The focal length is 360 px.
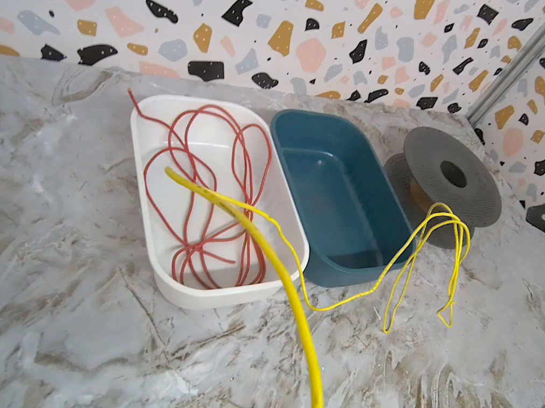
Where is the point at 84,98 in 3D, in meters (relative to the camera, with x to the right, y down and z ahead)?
(-0.229, -0.119, 0.506)

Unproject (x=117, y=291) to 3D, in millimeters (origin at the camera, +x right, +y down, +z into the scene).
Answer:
(-150, 83, 377)

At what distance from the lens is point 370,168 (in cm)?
53.7

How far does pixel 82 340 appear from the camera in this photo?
1.125 ft

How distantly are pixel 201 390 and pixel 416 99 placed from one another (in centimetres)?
71.7

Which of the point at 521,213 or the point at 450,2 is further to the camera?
the point at 521,213

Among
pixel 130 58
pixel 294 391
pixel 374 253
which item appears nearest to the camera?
pixel 294 391

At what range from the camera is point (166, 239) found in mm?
419

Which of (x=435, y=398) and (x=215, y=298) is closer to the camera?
(x=215, y=298)

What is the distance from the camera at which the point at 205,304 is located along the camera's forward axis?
1.186 feet

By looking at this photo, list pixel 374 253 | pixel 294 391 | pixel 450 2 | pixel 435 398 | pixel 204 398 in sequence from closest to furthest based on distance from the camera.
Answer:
1. pixel 204 398
2. pixel 294 391
3. pixel 435 398
4. pixel 374 253
5. pixel 450 2

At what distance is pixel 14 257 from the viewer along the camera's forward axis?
0.370m

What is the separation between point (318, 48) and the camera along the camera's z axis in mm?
642

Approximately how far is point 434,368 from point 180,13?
56.1cm

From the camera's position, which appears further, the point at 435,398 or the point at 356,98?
the point at 356,98

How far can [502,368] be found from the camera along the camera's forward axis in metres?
0.465

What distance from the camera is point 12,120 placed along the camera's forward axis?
45.4 centimetres

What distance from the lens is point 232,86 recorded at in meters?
0.615

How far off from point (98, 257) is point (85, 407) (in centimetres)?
13.5

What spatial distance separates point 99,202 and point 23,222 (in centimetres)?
6.8

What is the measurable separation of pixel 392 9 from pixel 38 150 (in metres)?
0.549

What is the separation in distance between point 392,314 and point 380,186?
172 millimetres

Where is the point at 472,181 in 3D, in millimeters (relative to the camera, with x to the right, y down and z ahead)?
(342, -35, 585)
